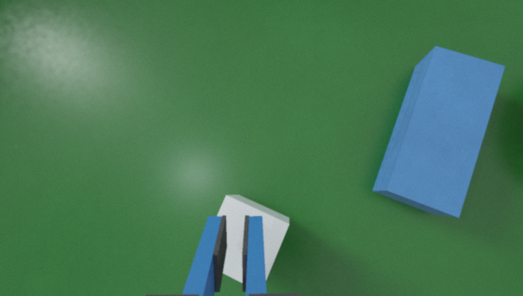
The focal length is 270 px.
Lining my fingers up with the block at (440, 132) takes a sideways move of 131 millimeters right.
The axial distance from the jaws to the cube at (235, 232) is 20 millimeters.
Pointing the fingers straight at the cube at (235, 232) calls for a shift of 2 millimeters left and 14 millimeters down.
Pixel (431, 81) is positioned to the gripper's right.
In the gripper's forward direction, the gap from the tips to the block at (440, 132) measures 42 millimeters.
